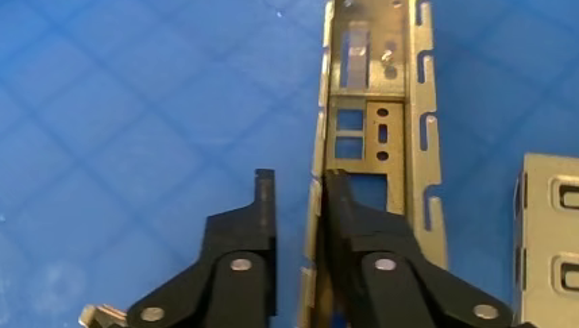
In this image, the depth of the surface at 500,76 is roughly 20.7 cm.
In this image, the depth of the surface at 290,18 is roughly 22.6 cm.
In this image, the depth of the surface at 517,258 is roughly 15.8 cm.
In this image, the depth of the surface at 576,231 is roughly 15.5 cm.
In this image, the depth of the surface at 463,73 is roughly 20.8 cm.
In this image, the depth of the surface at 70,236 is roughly 17.6 cm.
